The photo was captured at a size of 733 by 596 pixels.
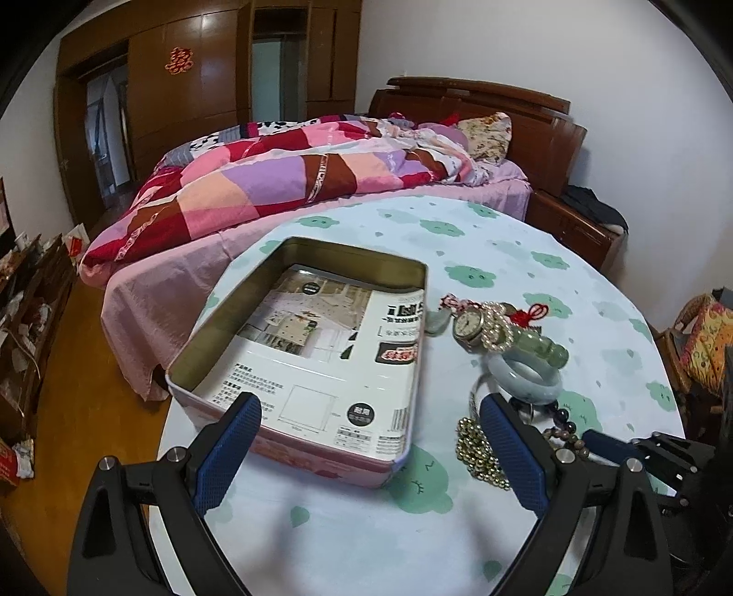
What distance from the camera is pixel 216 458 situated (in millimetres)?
69

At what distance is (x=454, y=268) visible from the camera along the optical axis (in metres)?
0.344

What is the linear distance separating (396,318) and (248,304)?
137 mm

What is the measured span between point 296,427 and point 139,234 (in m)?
0.775

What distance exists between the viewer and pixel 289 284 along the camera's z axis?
0.944ft

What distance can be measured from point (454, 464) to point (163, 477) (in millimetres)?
172

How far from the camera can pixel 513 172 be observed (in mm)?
1297

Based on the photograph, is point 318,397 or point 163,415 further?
point 163,415

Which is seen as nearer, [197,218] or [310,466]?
[310,466]

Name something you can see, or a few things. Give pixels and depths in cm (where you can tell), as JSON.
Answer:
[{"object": "wicker chair", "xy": [672, 354]}, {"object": "bed", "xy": [298, 183], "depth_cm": 77.7}, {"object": "open pink tin box", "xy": [293, 440], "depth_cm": 12.8}, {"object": "watch", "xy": [467, 325], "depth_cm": 25.4}]

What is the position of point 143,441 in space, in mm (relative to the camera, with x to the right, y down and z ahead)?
(-772, 427, 655)

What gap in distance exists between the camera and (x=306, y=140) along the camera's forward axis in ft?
3.219

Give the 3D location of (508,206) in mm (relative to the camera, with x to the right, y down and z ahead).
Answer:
(699, -550, 1221)

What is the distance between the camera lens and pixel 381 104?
216.7 cm

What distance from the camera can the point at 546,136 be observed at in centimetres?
112.1

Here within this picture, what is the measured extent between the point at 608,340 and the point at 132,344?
1.075 m

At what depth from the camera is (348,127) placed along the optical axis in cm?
113.6

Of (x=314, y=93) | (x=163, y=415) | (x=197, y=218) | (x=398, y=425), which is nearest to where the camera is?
(x=398, y=425)
